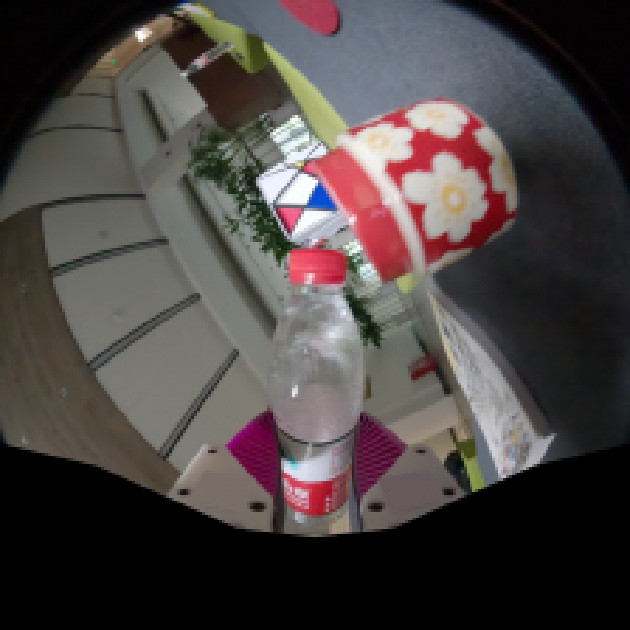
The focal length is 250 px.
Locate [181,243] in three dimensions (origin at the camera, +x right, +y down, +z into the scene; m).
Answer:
(-2.494, -1.320, 3.960)

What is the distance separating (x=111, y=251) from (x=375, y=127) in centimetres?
376.3

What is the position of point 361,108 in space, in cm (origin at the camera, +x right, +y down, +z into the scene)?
(5.1, -23.0, 19.6)

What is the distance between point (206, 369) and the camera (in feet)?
11.08

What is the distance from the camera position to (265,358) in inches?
195.02

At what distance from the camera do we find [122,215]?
9.052 feet

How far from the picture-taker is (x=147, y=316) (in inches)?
108.69

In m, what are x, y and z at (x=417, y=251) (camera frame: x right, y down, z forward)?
(0.044, -0.027, 0.098)

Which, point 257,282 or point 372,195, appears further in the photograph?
point 257,282

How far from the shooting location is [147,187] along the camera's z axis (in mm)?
3330

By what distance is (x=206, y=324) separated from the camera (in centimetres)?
385.8

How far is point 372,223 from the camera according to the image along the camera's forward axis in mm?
93

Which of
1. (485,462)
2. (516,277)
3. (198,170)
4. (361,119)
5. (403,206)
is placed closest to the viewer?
(403,206)

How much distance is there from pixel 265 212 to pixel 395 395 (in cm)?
415.5

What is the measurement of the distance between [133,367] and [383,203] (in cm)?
308.2

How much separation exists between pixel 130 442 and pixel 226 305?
330.6 cm

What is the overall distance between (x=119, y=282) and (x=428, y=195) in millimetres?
3562

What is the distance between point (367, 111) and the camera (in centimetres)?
19.0

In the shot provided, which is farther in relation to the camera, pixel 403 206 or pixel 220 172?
pixel 220 172

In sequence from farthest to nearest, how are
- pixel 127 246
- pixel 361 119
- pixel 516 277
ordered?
pixel 127 246, pixel 361 119, pixel 516 277

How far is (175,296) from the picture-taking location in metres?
3.44

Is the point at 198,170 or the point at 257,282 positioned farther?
the point at 257,282

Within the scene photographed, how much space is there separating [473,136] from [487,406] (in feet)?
1.11
